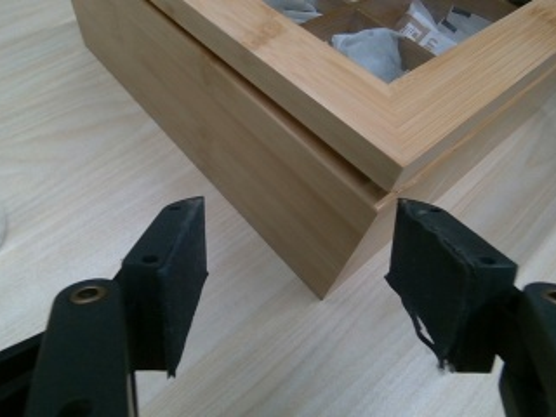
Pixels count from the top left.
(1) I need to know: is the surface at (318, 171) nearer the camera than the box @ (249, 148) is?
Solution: Yes.
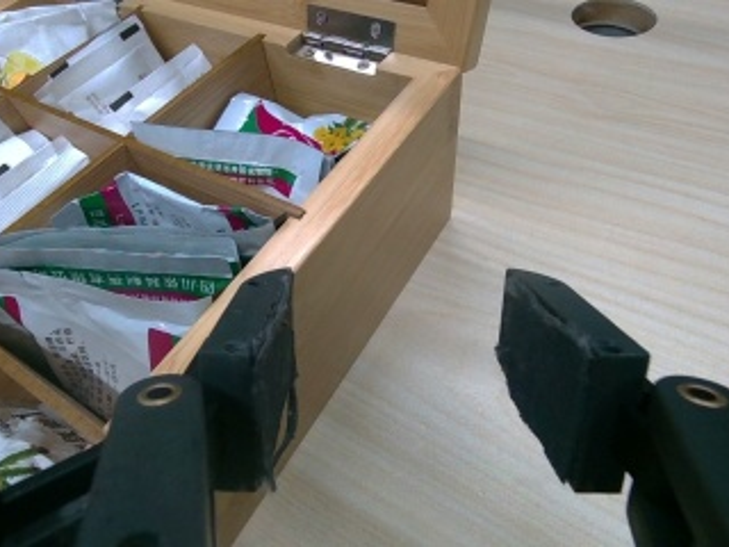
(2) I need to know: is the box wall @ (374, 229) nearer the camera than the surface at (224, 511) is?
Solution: No.
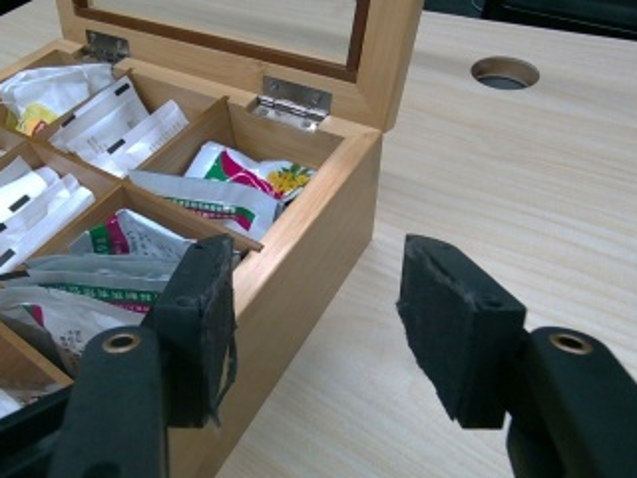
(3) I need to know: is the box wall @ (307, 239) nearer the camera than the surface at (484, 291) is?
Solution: No.
